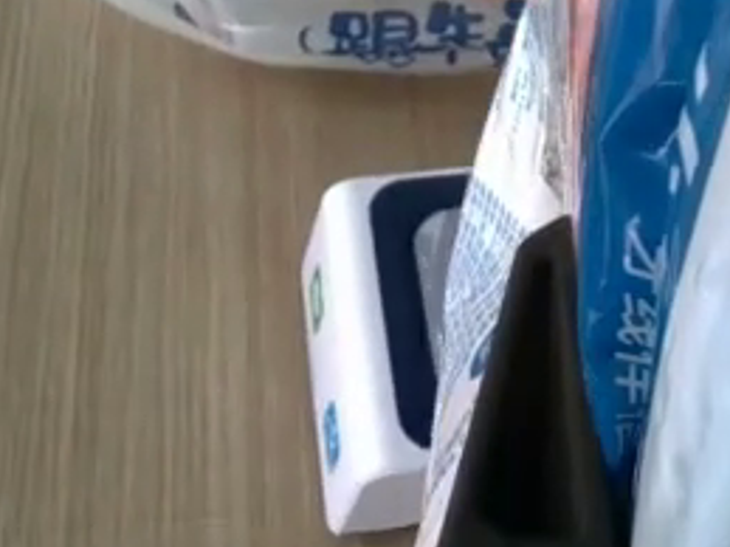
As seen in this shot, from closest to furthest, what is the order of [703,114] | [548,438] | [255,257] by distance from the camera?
[703,114], [548,438], [255,257]

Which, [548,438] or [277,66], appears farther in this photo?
[277,66]

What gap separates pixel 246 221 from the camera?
33.3cm

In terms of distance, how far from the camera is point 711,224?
0.06 metres

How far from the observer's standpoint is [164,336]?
1.008ft

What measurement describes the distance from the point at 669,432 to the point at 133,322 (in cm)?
26.4

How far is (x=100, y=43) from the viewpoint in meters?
0.37

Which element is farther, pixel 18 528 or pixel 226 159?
pixel 226 159

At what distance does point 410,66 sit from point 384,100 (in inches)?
0.65

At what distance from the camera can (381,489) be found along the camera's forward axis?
0.25 metres

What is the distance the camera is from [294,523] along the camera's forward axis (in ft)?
0.91

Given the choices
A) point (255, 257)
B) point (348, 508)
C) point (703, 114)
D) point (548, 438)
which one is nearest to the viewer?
point (703, 114)

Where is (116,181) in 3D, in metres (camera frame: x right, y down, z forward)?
(-0.084, -0.031, 0.336)

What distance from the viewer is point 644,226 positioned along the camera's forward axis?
7.1 cm

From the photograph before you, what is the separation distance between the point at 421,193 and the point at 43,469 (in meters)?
0.14

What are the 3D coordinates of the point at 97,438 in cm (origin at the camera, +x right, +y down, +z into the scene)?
(-7.8, 4.9, 28.7)

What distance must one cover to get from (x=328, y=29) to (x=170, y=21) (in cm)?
5.7

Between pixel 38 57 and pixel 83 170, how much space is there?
0.174 feet

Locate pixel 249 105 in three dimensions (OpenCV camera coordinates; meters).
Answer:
(-0.041, -0.063, 0.359)

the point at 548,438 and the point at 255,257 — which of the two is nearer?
the point at 548,438

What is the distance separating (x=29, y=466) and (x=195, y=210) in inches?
4.02

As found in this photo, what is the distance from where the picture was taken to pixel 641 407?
0.07 metres

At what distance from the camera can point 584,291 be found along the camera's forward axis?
0.08 meters
